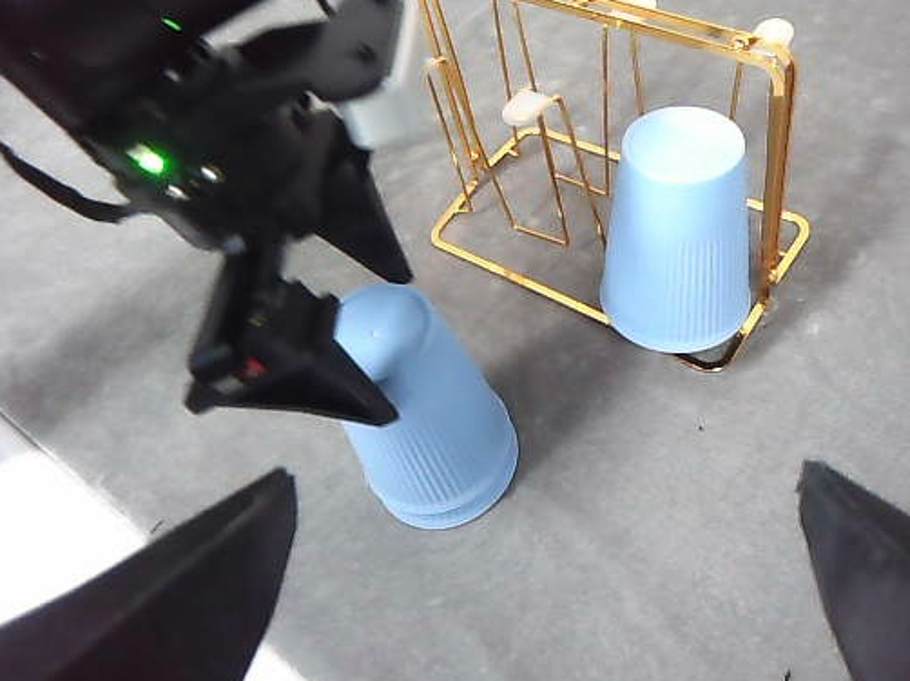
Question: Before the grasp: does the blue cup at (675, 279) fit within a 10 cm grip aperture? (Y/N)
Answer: Y

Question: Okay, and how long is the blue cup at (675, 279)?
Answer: 12.6 cm

